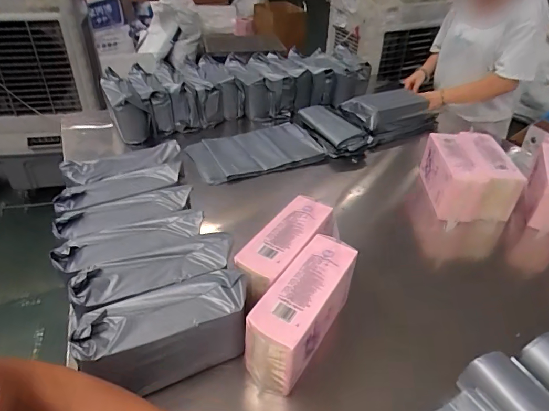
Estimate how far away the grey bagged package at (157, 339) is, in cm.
63.1
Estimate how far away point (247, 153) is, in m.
1.219
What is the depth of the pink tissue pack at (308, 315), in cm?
68.8
